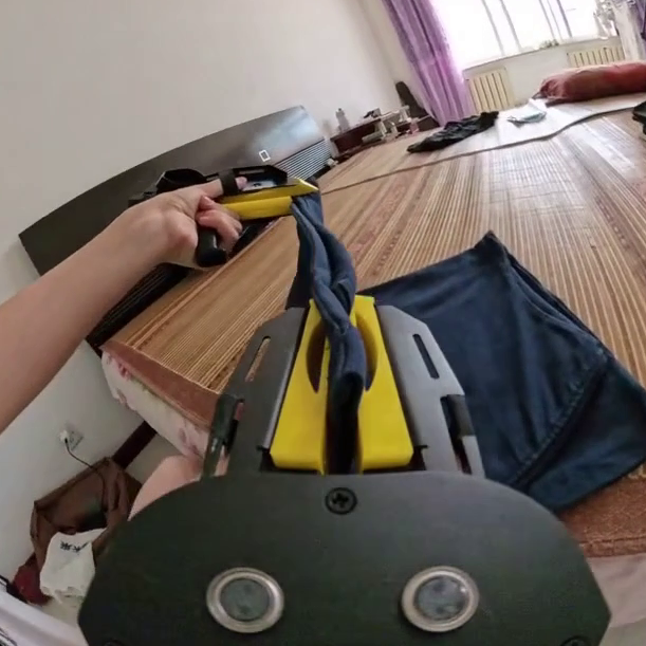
What's the camera's distance to the point at (371, 122)? I need it in m. -> roughly 2.11 metres
What's the camera's distance to the point at (386, 12)? I need it in m. -> roughly 2.46 metres
What's the camera's distance to the point at (243, 113)? I need it in m. -> roughly 1.71 metres
What's the camera's distance to the point at (521, 185)? I need it in m. -> roughly 0.55 metres
What's the camera's distance to the point at (317, 123)? I need it in m. -> roughly 2.24 metres
What's the camera's distance to the point at (600, 229)? I need it in m. -> roughly 0.33 metres
What is the distance between the camera and the point at (404, 50)? I need it in m. -> roughly 2.75 metres
How far are the point at (404, 50) and the point at (521, 185) from each other? I need it in m. -> roughly 3.97 metres
